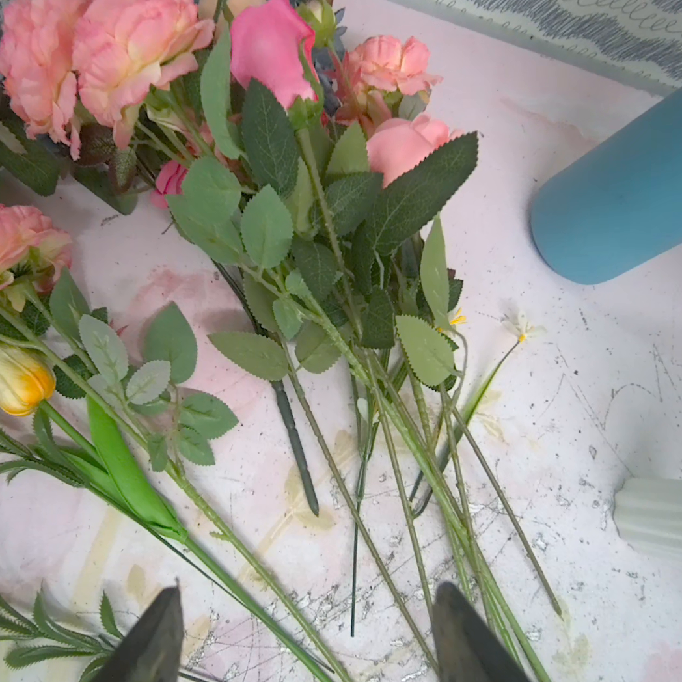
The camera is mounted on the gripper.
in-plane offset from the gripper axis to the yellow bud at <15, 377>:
Left by 17 cm, then down by 3 cm.
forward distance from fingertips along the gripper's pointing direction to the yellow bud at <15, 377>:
16 cm.
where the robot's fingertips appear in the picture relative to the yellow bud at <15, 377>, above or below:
Below.
